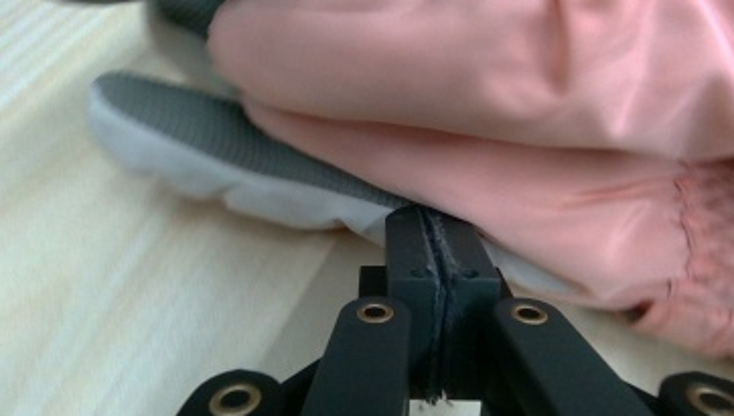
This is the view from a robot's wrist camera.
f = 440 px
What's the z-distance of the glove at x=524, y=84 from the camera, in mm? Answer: Around 74 mm.
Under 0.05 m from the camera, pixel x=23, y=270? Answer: No.
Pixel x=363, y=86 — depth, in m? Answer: That's 0.078 m.
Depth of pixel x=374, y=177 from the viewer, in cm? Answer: About 9.4 cm.
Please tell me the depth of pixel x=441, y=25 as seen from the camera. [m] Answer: That's 0.073 m.
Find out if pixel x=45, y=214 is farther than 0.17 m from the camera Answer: No.
